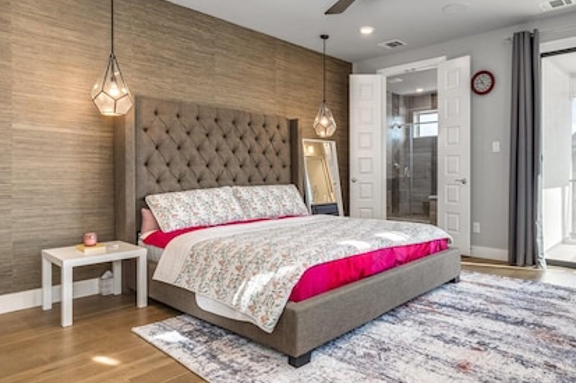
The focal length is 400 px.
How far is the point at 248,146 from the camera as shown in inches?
179

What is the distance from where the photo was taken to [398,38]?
477 centimetres

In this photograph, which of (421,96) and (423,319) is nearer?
(423,319)

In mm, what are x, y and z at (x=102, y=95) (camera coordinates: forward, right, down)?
(3390, -1451, -777)

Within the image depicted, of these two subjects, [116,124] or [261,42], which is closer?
[116,124]

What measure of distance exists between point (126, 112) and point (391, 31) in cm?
302

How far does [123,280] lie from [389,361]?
2.51 metres

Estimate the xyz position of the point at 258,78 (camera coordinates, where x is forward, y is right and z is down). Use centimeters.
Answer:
(474, -32, -134)

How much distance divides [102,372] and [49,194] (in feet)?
5.71

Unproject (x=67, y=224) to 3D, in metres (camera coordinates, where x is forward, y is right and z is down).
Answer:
(3.51, -1.74, 0.26)

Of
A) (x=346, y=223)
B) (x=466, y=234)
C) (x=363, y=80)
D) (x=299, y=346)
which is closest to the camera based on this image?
(x=299, y=346)

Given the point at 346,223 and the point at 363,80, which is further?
the point at 363,80

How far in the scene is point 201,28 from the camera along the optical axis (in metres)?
4.23

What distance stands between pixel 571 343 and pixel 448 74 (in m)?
3.45

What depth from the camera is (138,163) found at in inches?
145

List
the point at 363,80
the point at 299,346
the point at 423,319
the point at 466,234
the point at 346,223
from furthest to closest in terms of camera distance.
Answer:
the point at 363,80 > the point at 466,234 > the point at 346,223 > the point at 423,319 > the point at 299,346

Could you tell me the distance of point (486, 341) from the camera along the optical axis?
229 centimetres

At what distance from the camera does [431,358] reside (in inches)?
84.3

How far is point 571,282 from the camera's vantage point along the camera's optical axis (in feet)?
11.2

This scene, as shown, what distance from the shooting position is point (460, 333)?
7.97 ft

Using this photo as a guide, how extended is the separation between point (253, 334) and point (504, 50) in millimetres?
4134

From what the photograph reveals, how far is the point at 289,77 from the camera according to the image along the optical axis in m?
5.07

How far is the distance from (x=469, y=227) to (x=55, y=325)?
13.5 feet
